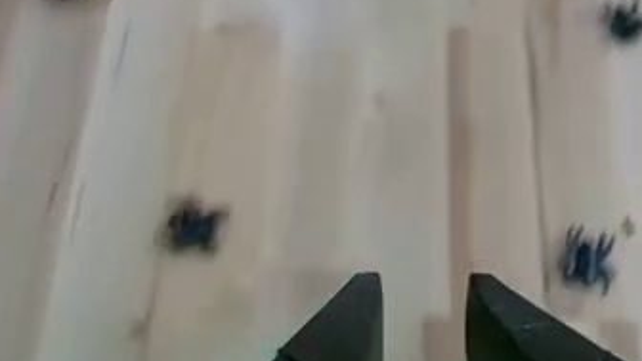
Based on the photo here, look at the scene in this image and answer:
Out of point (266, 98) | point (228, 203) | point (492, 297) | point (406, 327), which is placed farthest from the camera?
point (266, 98)

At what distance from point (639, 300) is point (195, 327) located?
0.201 meters

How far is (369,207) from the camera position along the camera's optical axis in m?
0.291

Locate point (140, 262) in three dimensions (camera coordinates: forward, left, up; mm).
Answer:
(282, 80, -37)

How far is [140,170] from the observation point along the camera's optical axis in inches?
11.76

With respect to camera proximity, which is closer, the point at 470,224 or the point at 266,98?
the point at 470,224

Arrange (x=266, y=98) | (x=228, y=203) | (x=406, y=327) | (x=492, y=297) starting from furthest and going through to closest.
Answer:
(x=266, y=98), (x=228, y=203), (x=406, y=327), (x=492, y=297)

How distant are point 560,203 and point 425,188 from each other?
67 mm

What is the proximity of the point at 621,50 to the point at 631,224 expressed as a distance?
9.9cm

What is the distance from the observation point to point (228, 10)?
0.332 meters

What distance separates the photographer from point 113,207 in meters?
0.292

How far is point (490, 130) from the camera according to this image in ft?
1.003

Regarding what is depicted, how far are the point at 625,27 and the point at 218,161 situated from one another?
0.751 ft

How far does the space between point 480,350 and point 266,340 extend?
0.189 meters

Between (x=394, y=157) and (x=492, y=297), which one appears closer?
(x=492, y=297)

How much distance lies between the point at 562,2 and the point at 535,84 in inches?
2.21

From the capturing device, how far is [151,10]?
33.2cm

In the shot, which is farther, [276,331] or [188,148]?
[188,148]

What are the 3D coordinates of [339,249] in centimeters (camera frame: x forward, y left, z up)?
(28.4, -0.9, -3.2)

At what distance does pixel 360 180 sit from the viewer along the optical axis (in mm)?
296

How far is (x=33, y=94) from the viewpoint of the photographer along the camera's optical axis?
314 mm

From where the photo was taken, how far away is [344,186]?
0.969 feet

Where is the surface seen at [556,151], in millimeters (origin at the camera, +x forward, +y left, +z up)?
(301, -118, 14)
